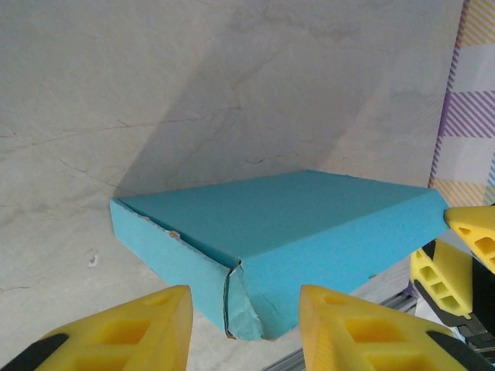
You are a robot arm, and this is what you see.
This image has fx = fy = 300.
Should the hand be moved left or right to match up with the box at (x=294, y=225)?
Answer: right
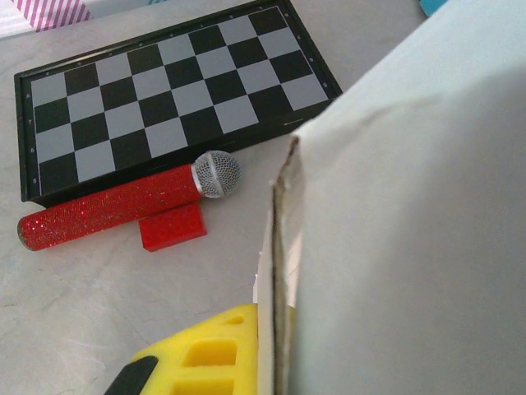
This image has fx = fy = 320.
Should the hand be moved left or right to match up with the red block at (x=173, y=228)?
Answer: left
